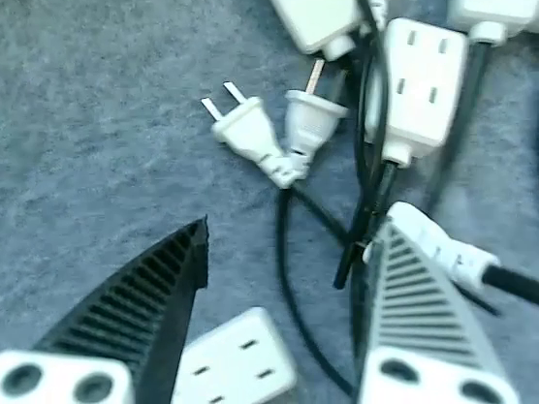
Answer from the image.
In reality, the outlet seen at (x=428, y=54) is 26 mm wide.
The span of the outlet seen at (x=428, y=54) along its longest direction is 50 mm.
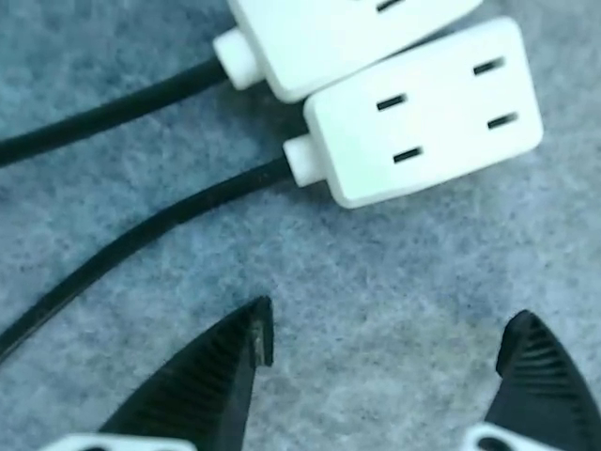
In reality, the plug seen at (x=445, y=110) is 28 mm wide.
The span of the plug seen at (x=445, y=110) along its longest direction is 55 mm.
